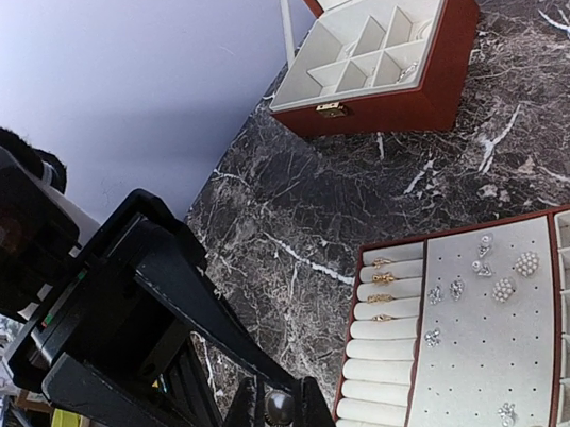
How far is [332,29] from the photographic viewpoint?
476 mm

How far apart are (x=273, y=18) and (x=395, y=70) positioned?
1.306 ft

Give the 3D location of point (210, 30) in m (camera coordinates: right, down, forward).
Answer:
(-0.140, -0.344, 0.615)

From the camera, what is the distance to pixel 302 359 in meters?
0.31

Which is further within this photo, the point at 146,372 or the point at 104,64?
the point at 104,64

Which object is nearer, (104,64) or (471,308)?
(471,308)

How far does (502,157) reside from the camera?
247 mm

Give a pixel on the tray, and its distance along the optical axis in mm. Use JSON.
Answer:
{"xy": [470, 369], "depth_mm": 182}

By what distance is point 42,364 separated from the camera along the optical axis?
0.384 ft

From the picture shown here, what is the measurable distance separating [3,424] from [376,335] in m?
3.89

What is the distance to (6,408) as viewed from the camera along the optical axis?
2413 millimetres

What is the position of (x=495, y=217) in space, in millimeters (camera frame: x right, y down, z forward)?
(153, 3, 235)

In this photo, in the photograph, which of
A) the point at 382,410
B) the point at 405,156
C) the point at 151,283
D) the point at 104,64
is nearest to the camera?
the point at 151,283

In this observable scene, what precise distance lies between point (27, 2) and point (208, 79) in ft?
1.25

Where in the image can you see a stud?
[280, 408]

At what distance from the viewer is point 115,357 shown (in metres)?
0.14

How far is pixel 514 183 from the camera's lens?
232 millimetres

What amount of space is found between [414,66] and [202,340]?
1.360 feet

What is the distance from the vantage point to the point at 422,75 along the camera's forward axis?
0.882ft
